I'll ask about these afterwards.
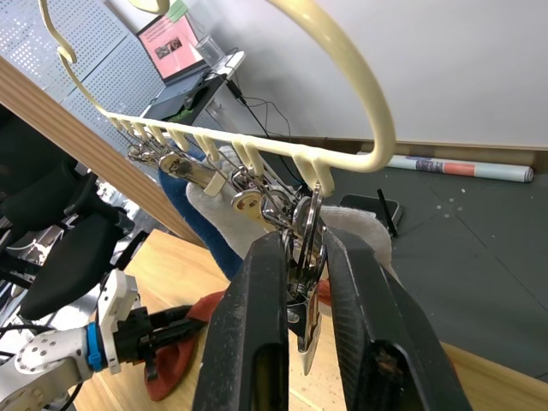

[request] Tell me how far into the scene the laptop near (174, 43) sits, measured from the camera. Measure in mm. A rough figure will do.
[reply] 1286
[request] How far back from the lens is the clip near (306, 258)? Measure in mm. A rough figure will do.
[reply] 104
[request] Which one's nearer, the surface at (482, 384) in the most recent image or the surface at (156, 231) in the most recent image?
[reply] surface at (482, 384) in the most recent image
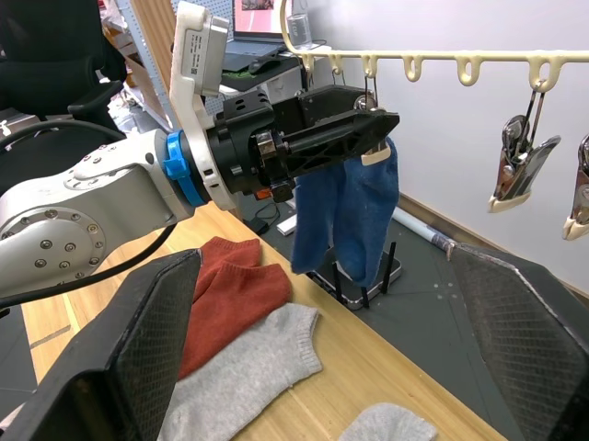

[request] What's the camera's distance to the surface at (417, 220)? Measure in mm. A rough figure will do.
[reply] 1365
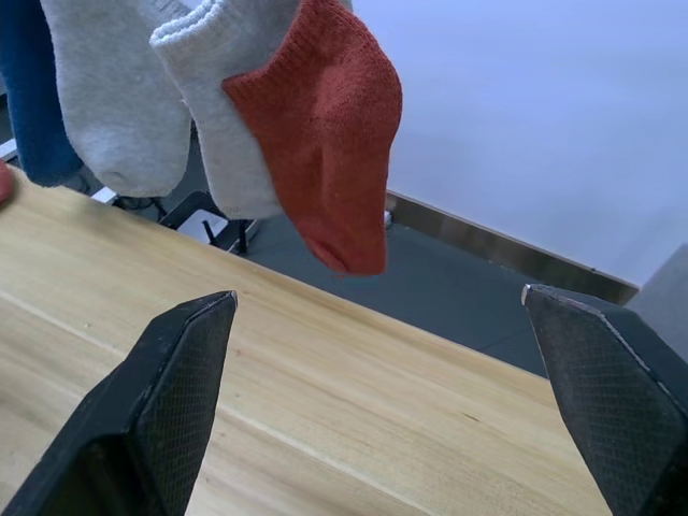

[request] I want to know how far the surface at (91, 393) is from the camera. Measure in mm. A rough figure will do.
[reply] 64
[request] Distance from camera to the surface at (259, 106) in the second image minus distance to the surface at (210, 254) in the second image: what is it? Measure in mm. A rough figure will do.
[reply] -258
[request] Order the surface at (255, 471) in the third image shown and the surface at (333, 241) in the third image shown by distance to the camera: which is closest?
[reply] surface at (255, 471) in the third image shown
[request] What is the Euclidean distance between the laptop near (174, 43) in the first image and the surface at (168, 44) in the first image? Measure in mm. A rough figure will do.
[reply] 38
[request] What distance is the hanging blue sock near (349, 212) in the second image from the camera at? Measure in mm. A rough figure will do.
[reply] 319
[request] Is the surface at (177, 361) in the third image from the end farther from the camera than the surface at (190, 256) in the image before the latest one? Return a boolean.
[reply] true
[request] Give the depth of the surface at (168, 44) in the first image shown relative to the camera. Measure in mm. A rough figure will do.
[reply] 1308
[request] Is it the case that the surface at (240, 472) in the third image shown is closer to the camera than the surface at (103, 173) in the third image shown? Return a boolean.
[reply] true
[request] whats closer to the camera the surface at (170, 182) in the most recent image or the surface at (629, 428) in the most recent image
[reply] surface at (629, 428) in the most recent image
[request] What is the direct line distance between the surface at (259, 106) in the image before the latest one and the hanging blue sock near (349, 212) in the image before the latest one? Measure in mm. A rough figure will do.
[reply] 142
